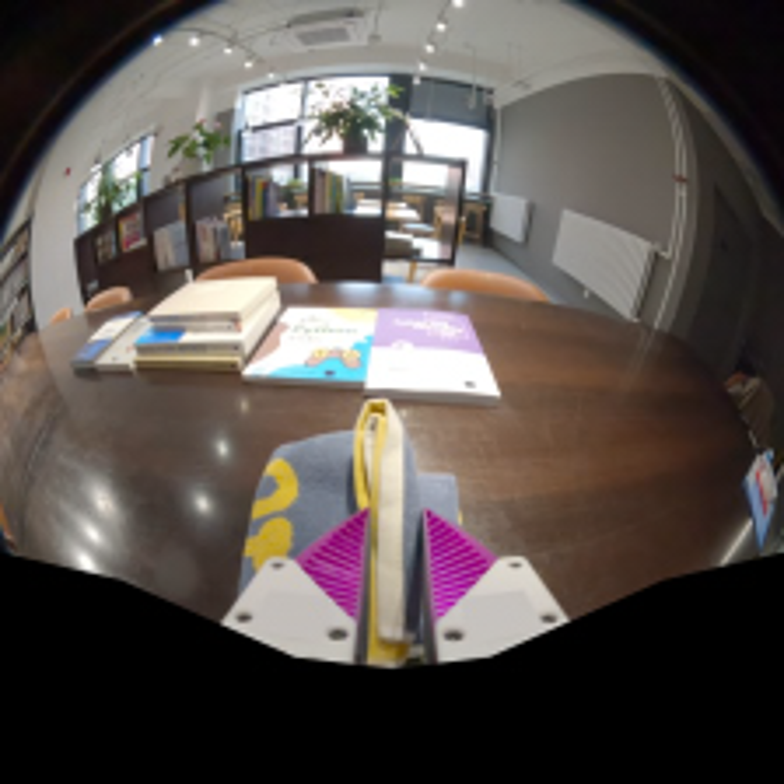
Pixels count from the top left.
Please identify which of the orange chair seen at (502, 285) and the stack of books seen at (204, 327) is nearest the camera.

the stack of books

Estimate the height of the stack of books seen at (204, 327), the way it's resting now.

about 9.0 centimetres

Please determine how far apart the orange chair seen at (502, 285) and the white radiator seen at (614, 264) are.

about 206.5 centimetres

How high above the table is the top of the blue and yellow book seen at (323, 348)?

about 1.7 centimetres

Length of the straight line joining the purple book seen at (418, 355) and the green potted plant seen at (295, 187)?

about 543.8 centimetres

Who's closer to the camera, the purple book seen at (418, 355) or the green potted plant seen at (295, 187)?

the purple book

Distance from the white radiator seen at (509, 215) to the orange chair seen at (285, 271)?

about 450.3 centimetres

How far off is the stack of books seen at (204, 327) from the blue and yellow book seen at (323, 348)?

about 20.9 centimetres

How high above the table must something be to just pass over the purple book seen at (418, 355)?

about 1.9 centimetres

